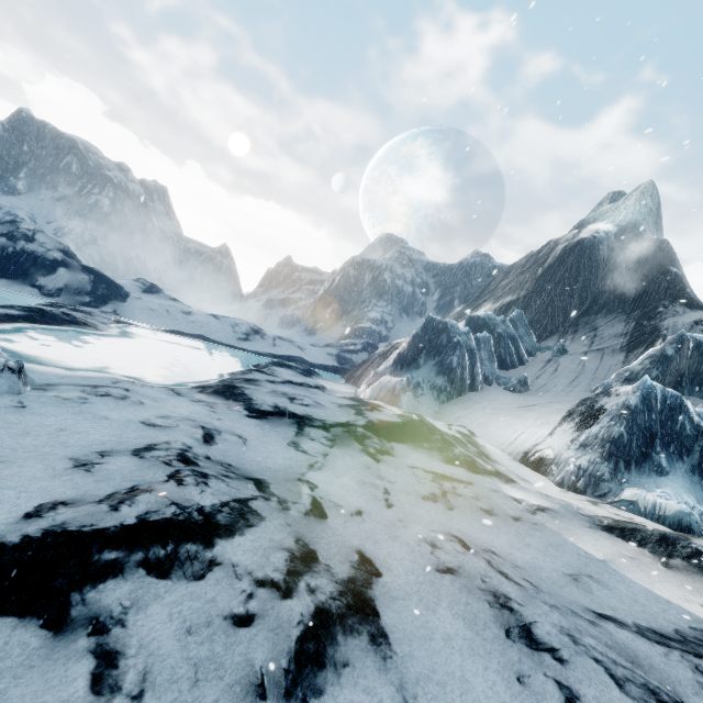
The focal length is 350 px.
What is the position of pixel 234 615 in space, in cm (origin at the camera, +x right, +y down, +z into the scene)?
(-124, 279, 372)

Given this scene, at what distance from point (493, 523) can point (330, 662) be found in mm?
6608

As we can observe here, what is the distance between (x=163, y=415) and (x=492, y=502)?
9.41 meters

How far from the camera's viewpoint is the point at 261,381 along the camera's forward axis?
58.9ft

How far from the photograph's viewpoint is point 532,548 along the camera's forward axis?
8.17m

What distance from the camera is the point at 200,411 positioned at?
10.8 metres

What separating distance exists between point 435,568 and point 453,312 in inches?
1779

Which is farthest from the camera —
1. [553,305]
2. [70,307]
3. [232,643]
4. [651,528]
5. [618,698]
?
[553,305]

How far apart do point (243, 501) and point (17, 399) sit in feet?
19.3

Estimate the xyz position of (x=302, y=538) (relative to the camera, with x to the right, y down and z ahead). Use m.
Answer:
(-0.76, 2.91, 5.46)

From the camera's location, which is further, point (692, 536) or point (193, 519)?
point (692, 536)

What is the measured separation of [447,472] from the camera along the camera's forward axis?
11102mm

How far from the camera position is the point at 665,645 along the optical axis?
5434 millimetres

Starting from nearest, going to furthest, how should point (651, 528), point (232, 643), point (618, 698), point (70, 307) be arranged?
1. point (232, 643)
2. point (618, 698)
3. point (651, 528)
4. point (70, 307)

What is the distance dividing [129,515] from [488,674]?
483cm

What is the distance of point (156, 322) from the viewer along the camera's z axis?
120 ft

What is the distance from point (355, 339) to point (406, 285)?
22.7 m

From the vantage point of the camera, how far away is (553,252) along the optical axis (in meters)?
42.7

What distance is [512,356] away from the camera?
31.3 metres

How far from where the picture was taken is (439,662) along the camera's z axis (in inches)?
167

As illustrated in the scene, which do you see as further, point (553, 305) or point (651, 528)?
point (553, 305)

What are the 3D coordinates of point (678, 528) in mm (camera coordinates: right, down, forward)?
(10524, 5713, 11320)

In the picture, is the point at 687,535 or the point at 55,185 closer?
the point at 687,535
